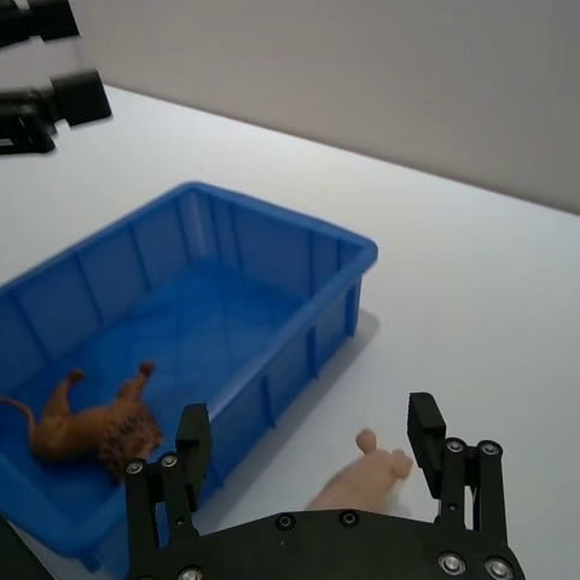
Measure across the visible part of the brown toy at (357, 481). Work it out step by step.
Physical span ≈ 2.5 cm
Endpoints: (342, 470), (386, 501)
Apparent span = √((386 − 342)² + (501 − 470)²) = 54 px
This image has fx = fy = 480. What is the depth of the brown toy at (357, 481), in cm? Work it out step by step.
Distance = focal length × physical span / apparent span = 480 × 2.5 / 54 = 22.2 cm
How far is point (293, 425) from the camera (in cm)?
29.3
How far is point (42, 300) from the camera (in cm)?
30.9
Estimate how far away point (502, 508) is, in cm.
13.4
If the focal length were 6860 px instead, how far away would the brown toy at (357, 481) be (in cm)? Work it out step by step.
Distance = focal length × physical span / apparent span = 6860 × 2.5 / 54 = 317.6 cm
